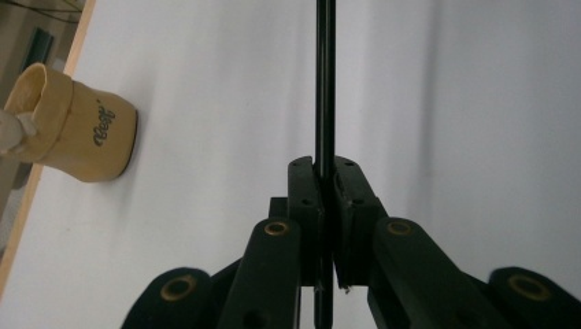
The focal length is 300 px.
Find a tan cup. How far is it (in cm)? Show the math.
Pixel: (84, 118)
Opposite edges: (53, 167), (86, 87)
Size in the image = √((86 - 53)² + (167 - 87)²) = 87 px
Real size ≈ 7.0 cm
Depth = focal length × real size / size in the image = 300 × 7.0 / 87 = 24.1 cm
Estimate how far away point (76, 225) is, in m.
0.296
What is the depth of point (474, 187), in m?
0.135
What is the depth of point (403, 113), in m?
0.159
